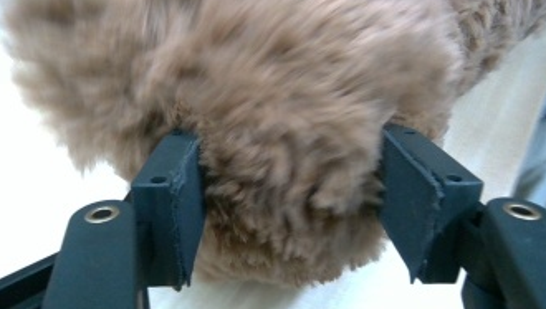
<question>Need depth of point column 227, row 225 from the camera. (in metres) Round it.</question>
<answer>It's roughly 0.11 metres from the lens.</answer>
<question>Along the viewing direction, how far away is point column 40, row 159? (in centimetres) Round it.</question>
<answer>Close to 21 centimetres.</answer>
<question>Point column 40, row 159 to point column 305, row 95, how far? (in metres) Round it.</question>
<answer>About 0.18 metres, straight-line.</answer>
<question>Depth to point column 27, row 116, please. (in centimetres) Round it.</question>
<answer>Somewhere near 22 centimetres.</answer>
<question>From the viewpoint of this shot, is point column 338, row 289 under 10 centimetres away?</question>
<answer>No.</answer>
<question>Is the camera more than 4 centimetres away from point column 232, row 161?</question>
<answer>Yes.</answer>
